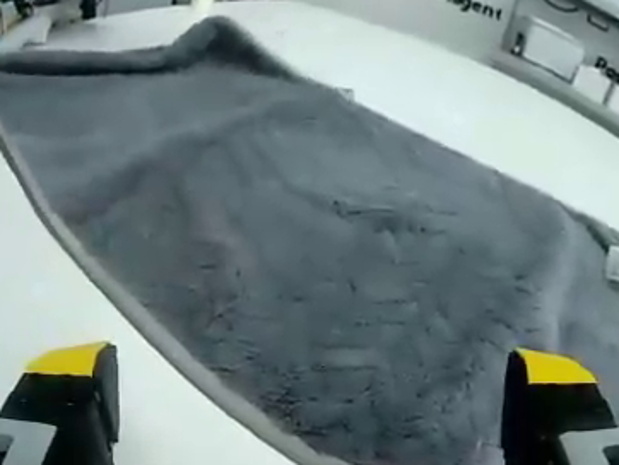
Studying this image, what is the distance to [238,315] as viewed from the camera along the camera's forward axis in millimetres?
169

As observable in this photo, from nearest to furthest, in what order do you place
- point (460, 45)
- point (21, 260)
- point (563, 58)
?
1. point (21, 260)
2. point (563, 58)
3. point (460, 45)

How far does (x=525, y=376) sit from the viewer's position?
86 mm

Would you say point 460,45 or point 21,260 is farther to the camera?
point 460,45

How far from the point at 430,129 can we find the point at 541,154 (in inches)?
7.65

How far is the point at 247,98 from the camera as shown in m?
0.347

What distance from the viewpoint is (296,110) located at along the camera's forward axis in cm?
34.5

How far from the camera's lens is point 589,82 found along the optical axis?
1548 mm

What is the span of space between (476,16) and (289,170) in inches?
102.91

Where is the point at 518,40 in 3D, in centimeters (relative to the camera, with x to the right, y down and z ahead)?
(135.6, -117.3, 177.4)

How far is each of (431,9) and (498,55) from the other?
78.0 centimetres

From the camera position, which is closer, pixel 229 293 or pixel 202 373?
pixel 202 373

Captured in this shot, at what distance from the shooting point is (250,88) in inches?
14.44

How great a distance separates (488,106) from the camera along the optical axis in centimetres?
53.1

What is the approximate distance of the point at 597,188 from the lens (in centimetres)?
39.5

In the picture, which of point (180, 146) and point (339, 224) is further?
point (180, 146)

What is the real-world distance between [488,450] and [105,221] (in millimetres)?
239

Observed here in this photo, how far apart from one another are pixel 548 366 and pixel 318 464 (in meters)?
0.092

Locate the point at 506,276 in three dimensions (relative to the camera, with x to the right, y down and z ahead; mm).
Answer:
(137, 34, 225)

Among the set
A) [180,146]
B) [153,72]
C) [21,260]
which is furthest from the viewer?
[153,72]

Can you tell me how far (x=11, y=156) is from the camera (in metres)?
0.211

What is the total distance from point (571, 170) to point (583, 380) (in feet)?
1.570

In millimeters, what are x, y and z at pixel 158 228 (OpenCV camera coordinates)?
(-88, -1, 197)
